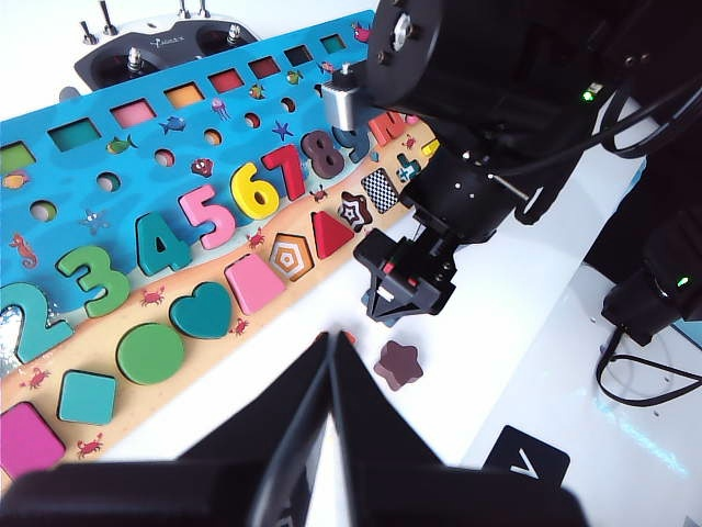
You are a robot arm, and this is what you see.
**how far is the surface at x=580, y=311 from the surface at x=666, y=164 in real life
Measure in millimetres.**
369 mm

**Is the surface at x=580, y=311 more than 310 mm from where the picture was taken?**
yes

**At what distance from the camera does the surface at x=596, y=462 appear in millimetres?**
427 mm

